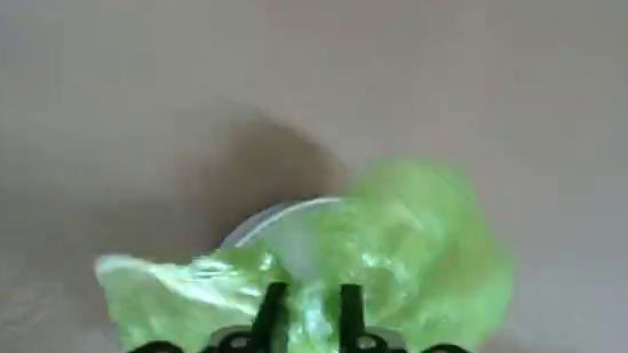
(1) From this vantage point, how far off is the lettuce near 419,227?
Solution: ~16 cm.
(2) Is the lettuce near 419,227 on the gripper's right or left side?
Solution: Right.
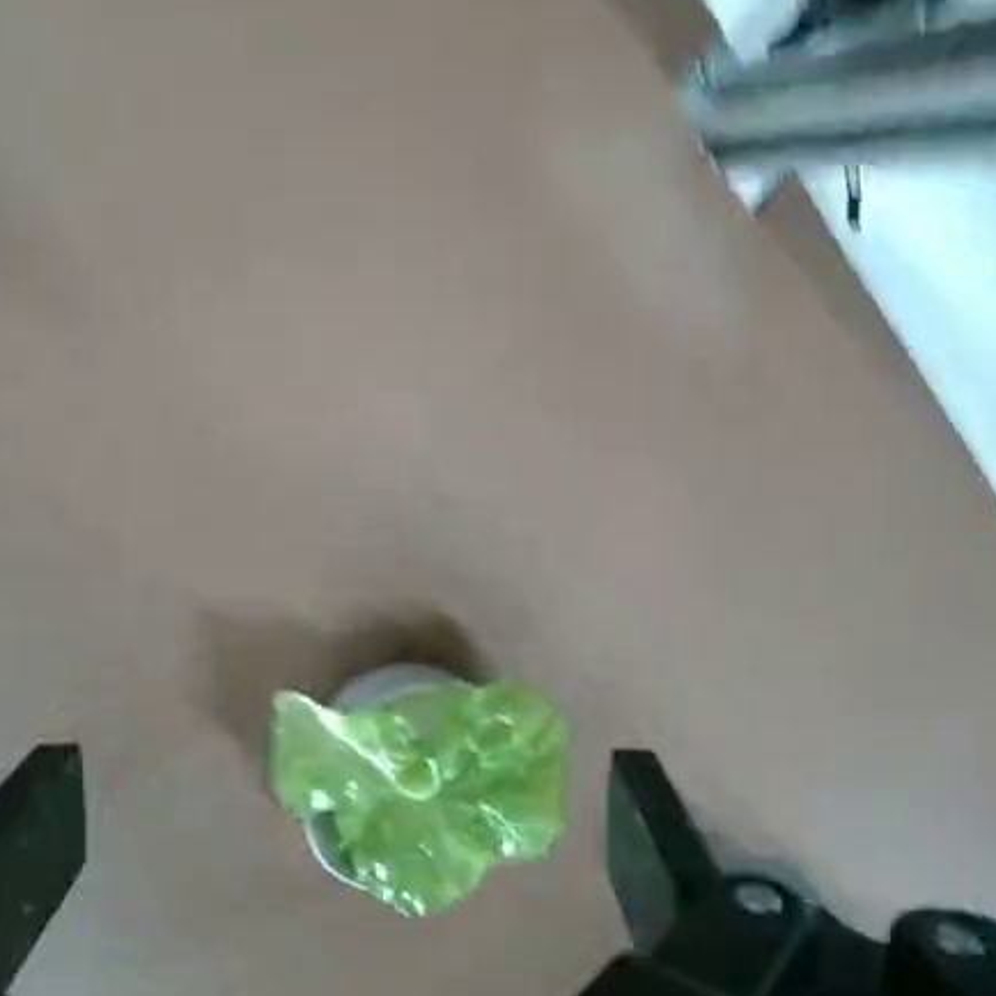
(3) From this vantage point, how far off is the lettuce?
Solution: ~41 cm.
(4) Is the lettuce on the gripper's right or left side?
Solution: Right.
